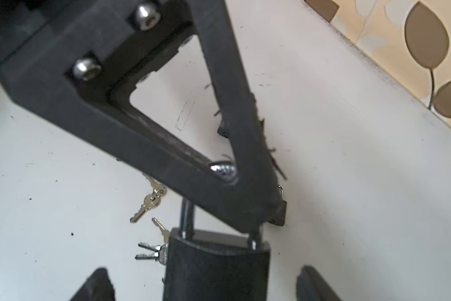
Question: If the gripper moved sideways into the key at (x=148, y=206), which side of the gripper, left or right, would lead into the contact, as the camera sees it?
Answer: left

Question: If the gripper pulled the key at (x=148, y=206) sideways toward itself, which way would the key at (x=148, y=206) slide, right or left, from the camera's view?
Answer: right

